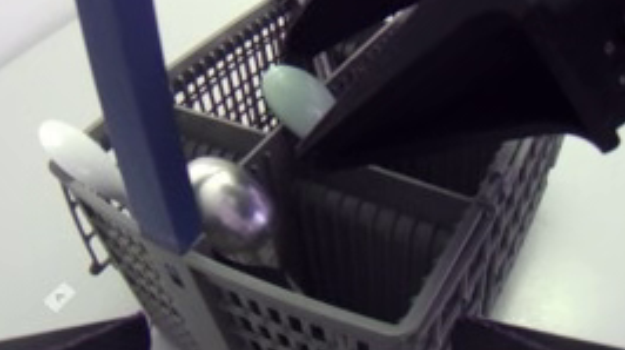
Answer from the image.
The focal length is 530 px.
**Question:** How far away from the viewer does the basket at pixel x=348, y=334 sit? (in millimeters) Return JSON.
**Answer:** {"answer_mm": 129}

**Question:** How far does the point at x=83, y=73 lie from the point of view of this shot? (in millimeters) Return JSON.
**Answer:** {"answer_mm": 497}

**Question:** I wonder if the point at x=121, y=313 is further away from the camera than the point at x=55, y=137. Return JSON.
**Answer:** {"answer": true}

